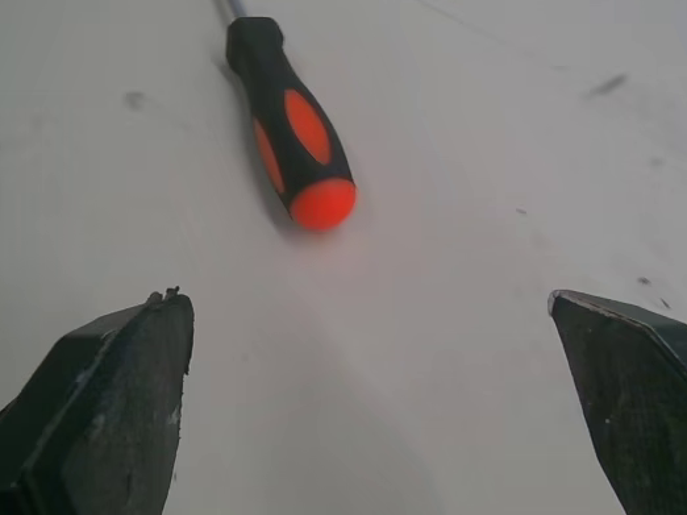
1. Not the pixel distance, the real one: how far is the surface at (632, 341) from the surface at (312, 145) in mm? Roughly is fine.
roughly 121 mm
2. What's the distance from my viewpoint to the surface at (334, 416) in mm? Roughly is fine.
roughly 149 mm
3. Can you measure the surface at (334, 416) to the surface at (187, 86) in mm? Roughly is fine.
roughly 142 mm
4. From where this photo was taken, how far away is the surface at (632, 341) in mm? Roughly is fine.
roughly 75 mm
